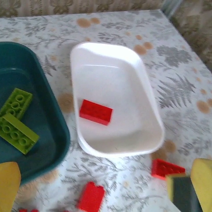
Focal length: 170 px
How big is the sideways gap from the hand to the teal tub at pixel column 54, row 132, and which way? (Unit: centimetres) I'd say 8.9 centimetres left.
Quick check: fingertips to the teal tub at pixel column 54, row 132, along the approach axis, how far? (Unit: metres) 0.191 metres in the pointing direction.
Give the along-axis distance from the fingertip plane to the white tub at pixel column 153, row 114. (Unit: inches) About 9.1 inches, forward only.
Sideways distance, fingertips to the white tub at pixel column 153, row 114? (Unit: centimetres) About 10.0 centimetres right, I think.
